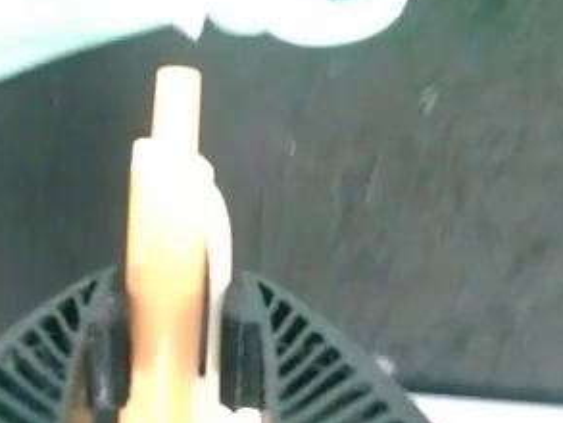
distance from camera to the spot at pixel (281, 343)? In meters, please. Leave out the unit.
0.120
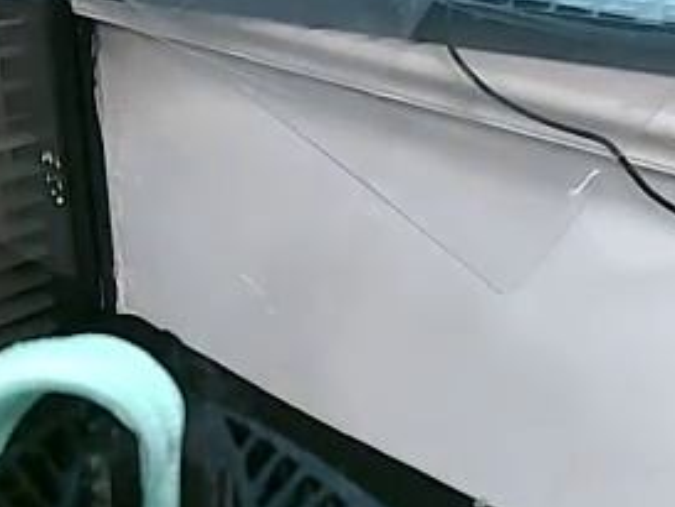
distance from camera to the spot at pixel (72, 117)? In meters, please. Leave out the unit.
0.752
